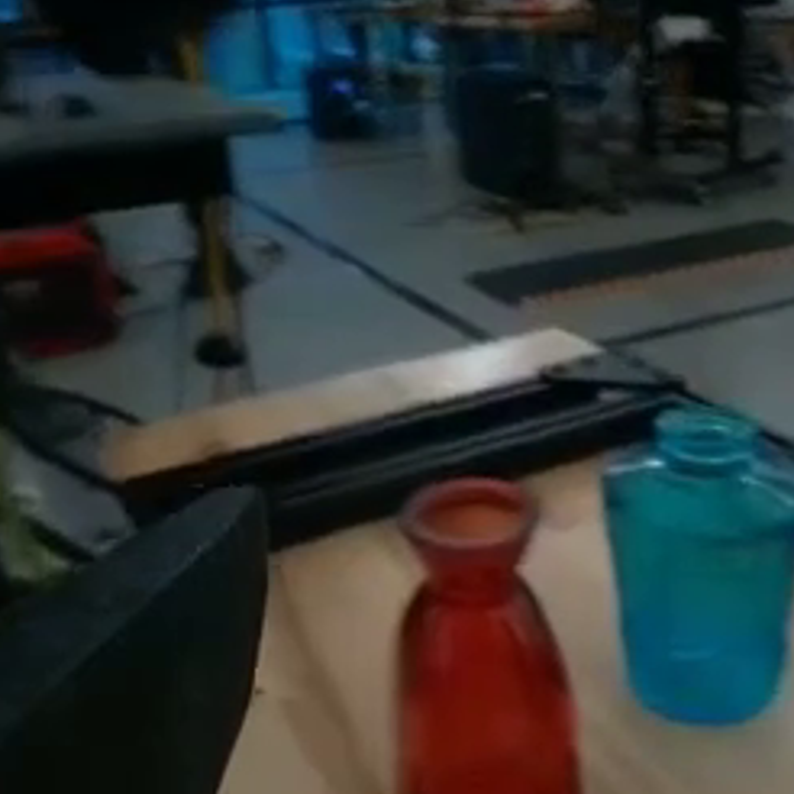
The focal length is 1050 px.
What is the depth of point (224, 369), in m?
1.239
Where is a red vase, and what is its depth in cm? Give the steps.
Pixel: (492, 763)
Opposite edges: (402, 703), (565, 685)
Span in pixels = √((565 - 402)² + (703 - 685)²) = 164 px
Actual span ≈ 4.4 cm
Depth = focal length · actual span / span in pixels = 1050 · 4.4 / 164 = 28.2 cm
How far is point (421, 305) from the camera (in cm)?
343.2
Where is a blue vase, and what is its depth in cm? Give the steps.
Pixel: (705, 492)
Opposite edges: (708, 411), (708, 721)
Span in pixels = 721 - 411 = 310 px
Actual span ≈ 10.3 cm
Depth = focal length · actual span / span in pixels = 1050 · 10.3 / 310 = 34.9 cm
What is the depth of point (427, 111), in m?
5.512
